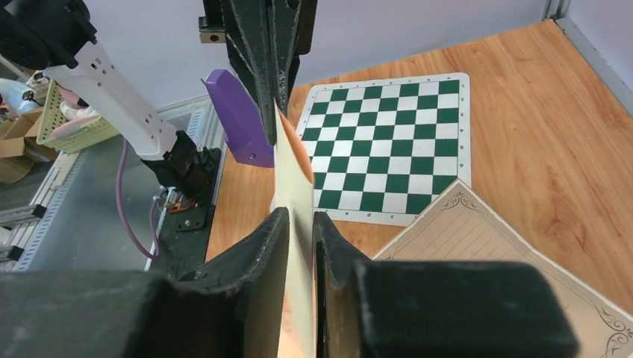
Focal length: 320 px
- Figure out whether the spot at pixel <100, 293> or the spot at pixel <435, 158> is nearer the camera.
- the spot at pixel <100, 293>
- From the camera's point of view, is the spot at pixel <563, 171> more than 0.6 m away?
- no
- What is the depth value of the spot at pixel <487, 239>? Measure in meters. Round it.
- 0.42 m
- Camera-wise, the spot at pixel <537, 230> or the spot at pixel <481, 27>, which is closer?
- the spot at pixel <537, 230>
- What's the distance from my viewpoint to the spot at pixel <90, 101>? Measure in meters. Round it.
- 0.44 m
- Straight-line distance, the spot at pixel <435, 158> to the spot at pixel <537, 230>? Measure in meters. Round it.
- 0.18 m
